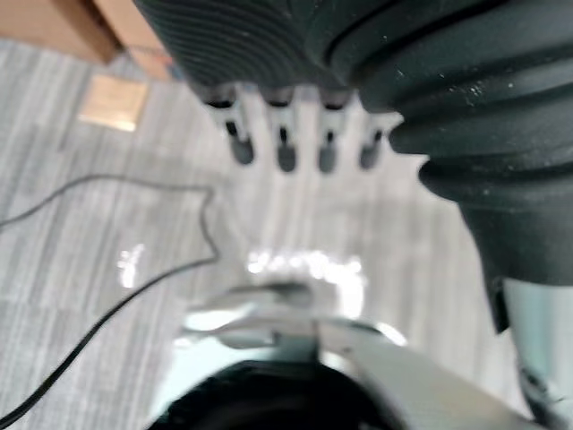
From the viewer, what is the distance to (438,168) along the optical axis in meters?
0.068

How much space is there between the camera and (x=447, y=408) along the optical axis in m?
0.117

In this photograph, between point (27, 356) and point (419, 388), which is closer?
point (419, 388)

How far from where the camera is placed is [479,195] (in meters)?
0.061

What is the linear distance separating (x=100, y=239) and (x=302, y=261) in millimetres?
409

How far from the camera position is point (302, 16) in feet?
0.216

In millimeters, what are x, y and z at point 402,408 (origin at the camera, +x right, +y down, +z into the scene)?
(48, 83, 121)

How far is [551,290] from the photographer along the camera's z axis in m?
0.062

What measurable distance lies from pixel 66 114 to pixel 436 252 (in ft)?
2.848

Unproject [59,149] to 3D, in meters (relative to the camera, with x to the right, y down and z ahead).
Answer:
(-0.488, -0.152, 0.562)

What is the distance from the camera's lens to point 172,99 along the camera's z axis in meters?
0.611

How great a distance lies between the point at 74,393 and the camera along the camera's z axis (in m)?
0.492

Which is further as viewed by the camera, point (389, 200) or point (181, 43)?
point (389, 200)

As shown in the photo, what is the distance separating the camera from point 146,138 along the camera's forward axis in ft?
1.927

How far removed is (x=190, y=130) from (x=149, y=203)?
0.184 metres

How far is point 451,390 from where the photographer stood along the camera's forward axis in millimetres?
130

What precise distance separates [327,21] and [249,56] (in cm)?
2.7

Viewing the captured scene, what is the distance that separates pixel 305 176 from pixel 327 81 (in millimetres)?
526

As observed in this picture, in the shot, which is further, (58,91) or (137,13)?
(58,91)

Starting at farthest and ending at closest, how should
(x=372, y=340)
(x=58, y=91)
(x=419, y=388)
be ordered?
(x=58, y=91) → (x=372, y=340) → (x=419, y=388)

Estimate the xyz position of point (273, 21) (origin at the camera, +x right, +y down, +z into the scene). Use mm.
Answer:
(-5, -50, 68)

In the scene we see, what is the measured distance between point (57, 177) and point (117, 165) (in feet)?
0.380

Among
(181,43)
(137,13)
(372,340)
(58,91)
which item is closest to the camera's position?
(181,43)
